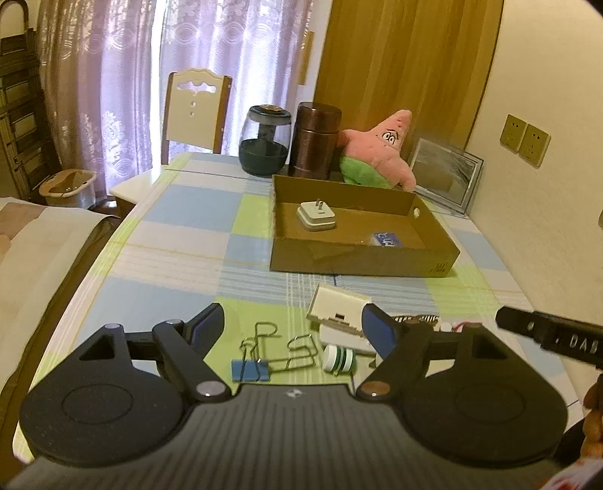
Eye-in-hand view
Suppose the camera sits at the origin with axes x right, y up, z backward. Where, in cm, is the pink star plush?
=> (19.9, 20.7, -63.3)
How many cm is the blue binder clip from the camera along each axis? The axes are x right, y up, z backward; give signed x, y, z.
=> (-4.7, -14.2, -28.2)
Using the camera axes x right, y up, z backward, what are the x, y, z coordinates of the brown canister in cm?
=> (4.9, 22.2, -63.7)
